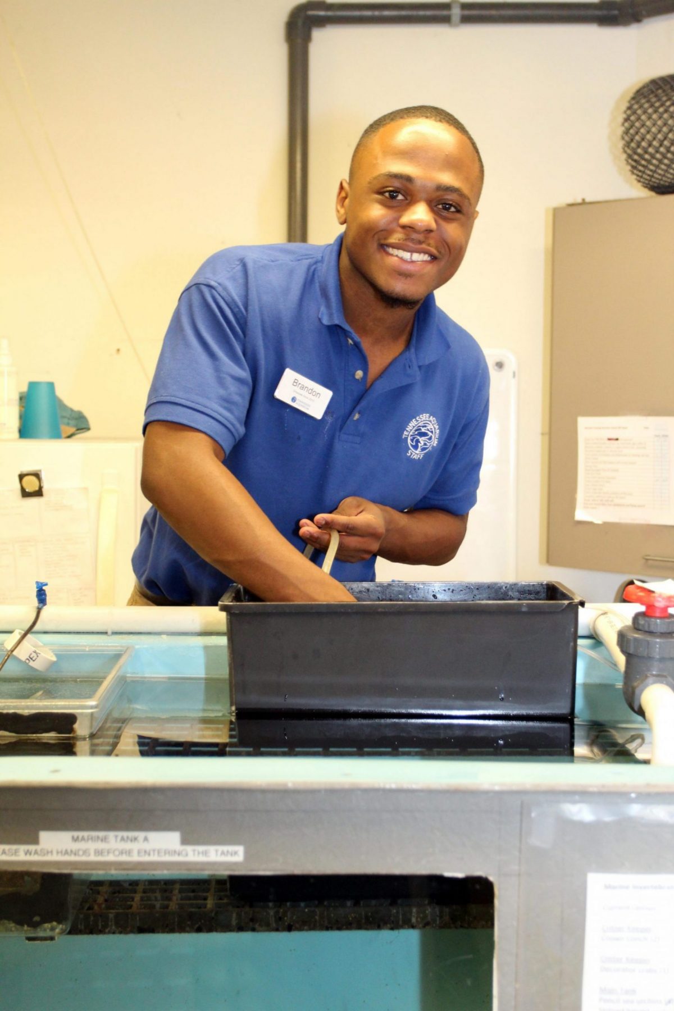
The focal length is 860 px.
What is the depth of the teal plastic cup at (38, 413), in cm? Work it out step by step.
Edge pixels: (40, 381), (40, 439)
True size: about 15.2 cm
Apparent size = 439 - 381 = 58 px
Depth = focal length * true size / apparent size = 860 * 15.2 / 58 = 225.4 cm
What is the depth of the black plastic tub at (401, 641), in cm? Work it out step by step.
Edge pixels: (227, 650), (575, 650)
True size: about 32.0 cm
Apparent size = 575 - 227 = 348 px
Depth = focal length * true size / apparent size = 860 * 32.0 / 348 = 79.1 cm
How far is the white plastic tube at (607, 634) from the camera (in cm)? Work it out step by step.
Edge pixels: (583, 610), (625, 664)
True size: about 7.6 cm
Apparent size = sqrt((625 - 583)^2 + (664 - 610)^2) = 68 px
Depth = focal length * true size / apparent size = 860 * 7.6 / 68 = 96.1 cm
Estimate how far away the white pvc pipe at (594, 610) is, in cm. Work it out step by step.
Edge pixels: (578, 609), (643, 609)
True size: about 7.9 cm
Apparent size = 643 - 578 = 65 px
Depth = focal length * true size / apparent size = 860 * 7.9 / 65 = 104.5 cm
